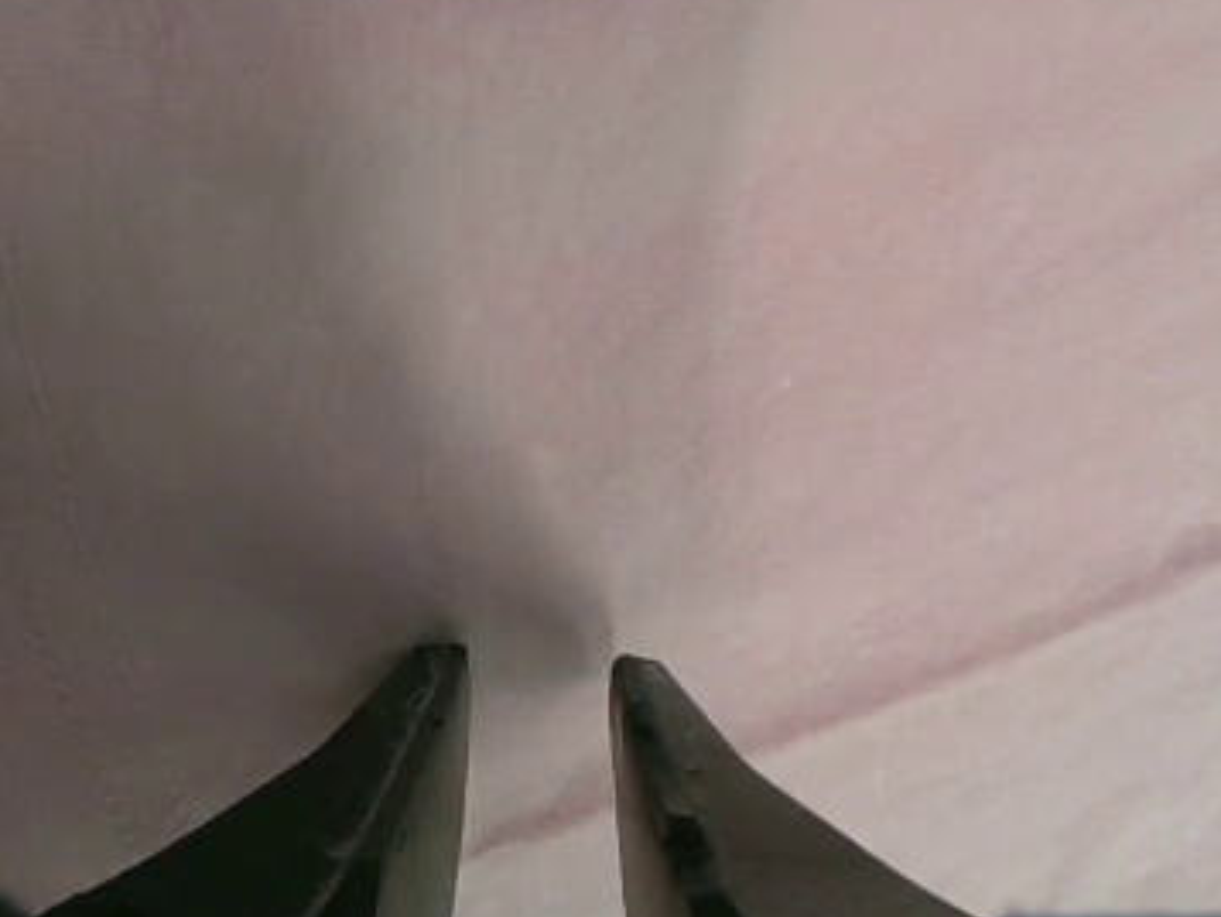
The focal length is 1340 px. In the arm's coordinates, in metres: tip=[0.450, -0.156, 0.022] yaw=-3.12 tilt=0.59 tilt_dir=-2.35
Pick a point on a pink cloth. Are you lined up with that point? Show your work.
Pink cloth: pixel (921, 213)
Spot straight below the gripper: (508, 653)
Gap right in the picture ≈ 0.048 m
Gap up in the picture ≈ 0.047 m
Picture right, in the arm's axes = (cos(yaw), sin(yaw)) = (cos(-3.12), sin(-3.12)) = (-1.000, -0.022)
Picture up, in the arm's axes = (-sin(yaw), cos(yaw)) = (0.022, -1.000)
Move = gap right · picture right + gap up · picture up = 0.048 · (-1.000, -0.022) + 0.047 · (0.022, -1.000) = (-0.047, -0.048) m
New position = tip + move = (0.450, -0.156) + (-0.047, -0.048) = (0.403, -0.204) m
Distance to move = √((-0.047)² + (-0.048)²) = 0.067 m
Lined up (within 0.02 m)? 0.067 ≥ 0.02, so no
